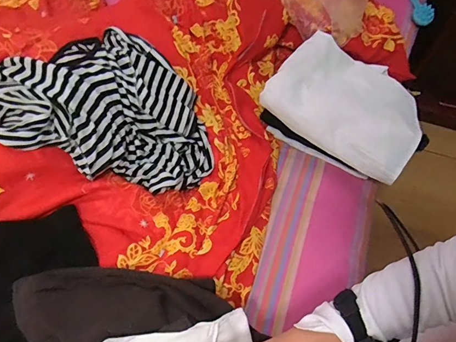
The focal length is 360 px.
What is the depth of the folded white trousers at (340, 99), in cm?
84.2
